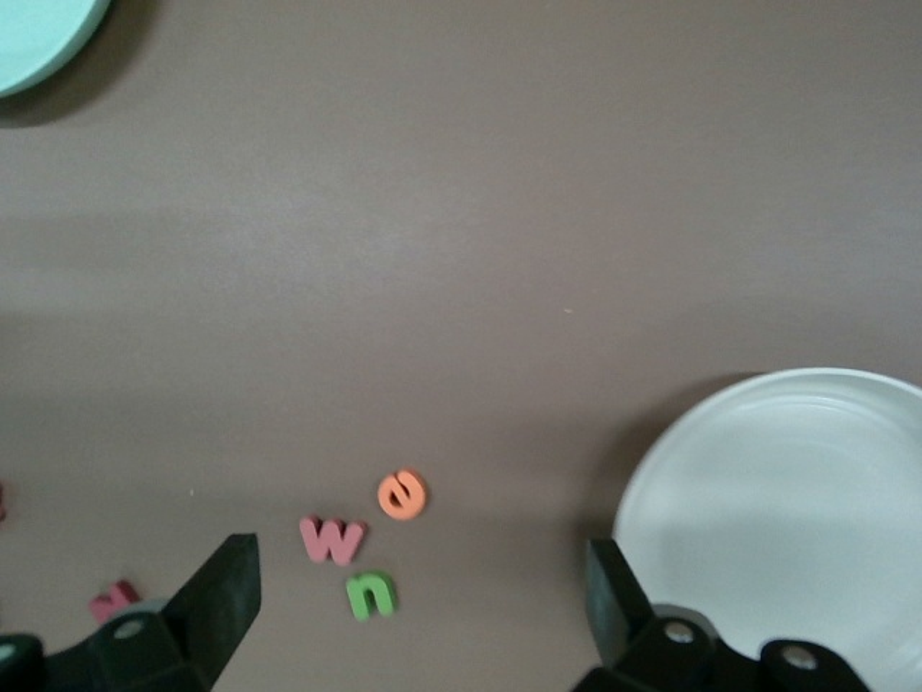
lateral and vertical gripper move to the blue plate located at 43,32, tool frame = 22.5 centimeters to the left, then 21.9 centimeters up.
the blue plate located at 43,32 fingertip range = 36.1 centimeters.
